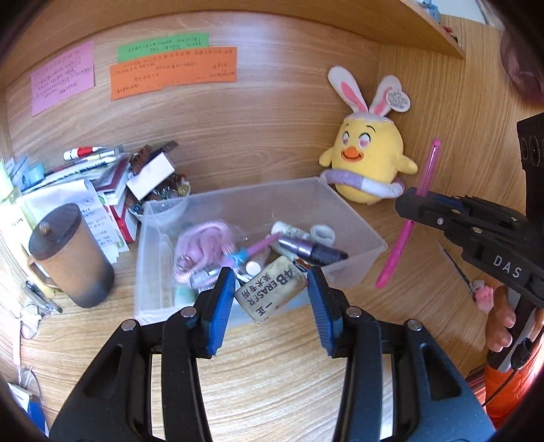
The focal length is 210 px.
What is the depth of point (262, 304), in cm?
10.9
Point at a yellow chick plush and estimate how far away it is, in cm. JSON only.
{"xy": [365, 157], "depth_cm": 32.7}
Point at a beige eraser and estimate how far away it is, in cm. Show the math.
Location: (280, 281)
Edge pixels: (258, 273), (284, 305)
Apparent size = √((284 − 258)² + (305 − 273)²) = 41 px
Real size ≈ 2.3 cm
Depth = focal length × real size / apparent size = 210 × 2.3 / 41 = 11.8 cm
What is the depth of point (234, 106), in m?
0.317
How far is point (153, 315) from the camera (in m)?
0.131
